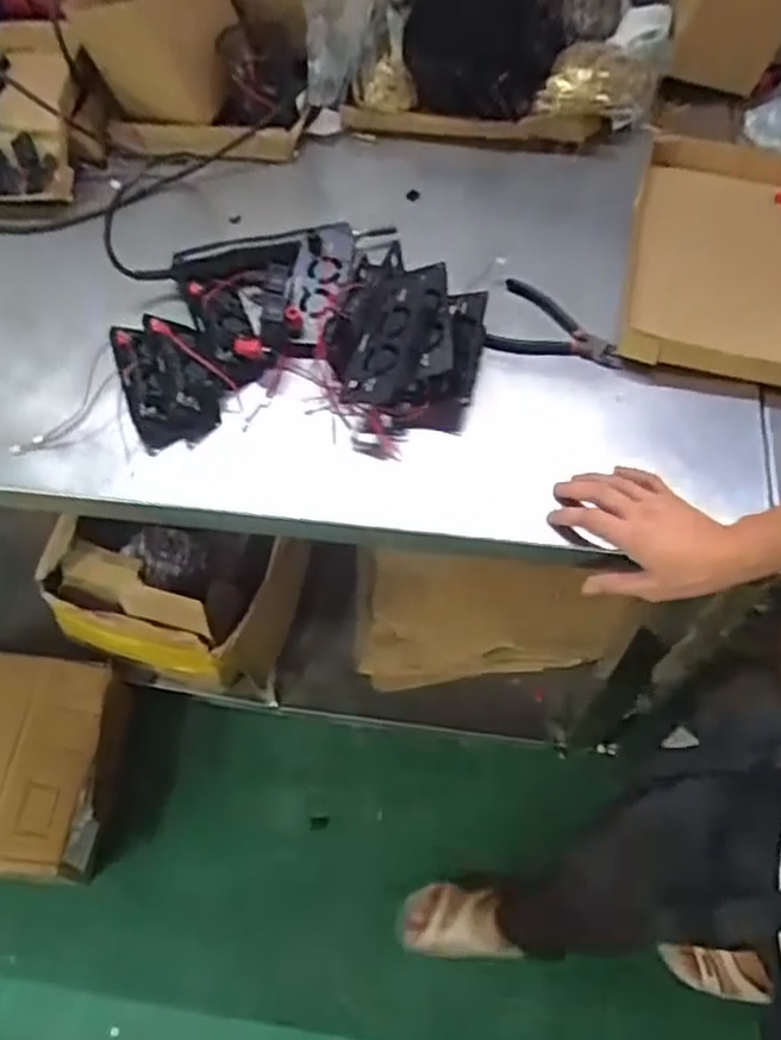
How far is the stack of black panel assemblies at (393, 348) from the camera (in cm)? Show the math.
Endpoints: (392, 239), (392, 451)
Actual size ≈ 20.8 cm
Size in the image = 451 - 239 = 212 px
Focal length ≈ 780 px
Depth = focal length · actual size / size in the image = 780 · 20.8 / 212 = 76.5 cm
